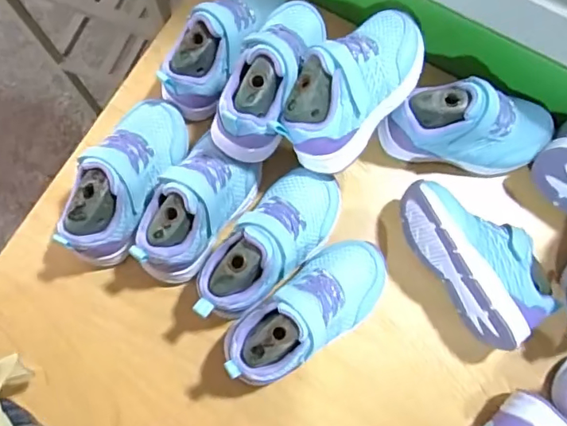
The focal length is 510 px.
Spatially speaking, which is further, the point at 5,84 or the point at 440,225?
the point at 5,84

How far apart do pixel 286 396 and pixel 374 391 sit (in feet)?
0.252

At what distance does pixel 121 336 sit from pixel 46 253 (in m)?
0.101

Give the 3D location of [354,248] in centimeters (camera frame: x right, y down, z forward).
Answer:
(6.0, 3.0, 43.0)

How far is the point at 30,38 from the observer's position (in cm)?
132.8

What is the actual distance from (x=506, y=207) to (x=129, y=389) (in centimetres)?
38.5

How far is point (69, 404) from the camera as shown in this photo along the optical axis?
433 millimetres

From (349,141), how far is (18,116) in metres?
1.175

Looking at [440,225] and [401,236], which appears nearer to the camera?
[440,225]

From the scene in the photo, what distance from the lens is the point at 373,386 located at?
17.32 inches

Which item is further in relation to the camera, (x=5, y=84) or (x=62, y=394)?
(x=5, y=84)

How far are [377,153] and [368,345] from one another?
0.597ft

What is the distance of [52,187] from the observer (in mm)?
476

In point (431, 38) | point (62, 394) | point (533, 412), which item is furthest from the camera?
point (431, 38)

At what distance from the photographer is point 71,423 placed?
1.408 ft

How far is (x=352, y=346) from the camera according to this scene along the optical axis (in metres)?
0.447

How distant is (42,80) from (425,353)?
1251mm

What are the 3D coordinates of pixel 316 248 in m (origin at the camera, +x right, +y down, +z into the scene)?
(0.030, 0.032, 0.449)

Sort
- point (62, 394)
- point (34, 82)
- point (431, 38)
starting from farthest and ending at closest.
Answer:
point (34, 82) → point (431, 38) → point (62, 394)

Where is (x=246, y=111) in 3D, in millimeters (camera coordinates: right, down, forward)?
(-29, -78, 392)

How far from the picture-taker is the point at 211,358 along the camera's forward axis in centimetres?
44.2

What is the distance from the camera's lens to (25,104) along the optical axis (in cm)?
131.9

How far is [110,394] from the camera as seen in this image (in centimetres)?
43.6
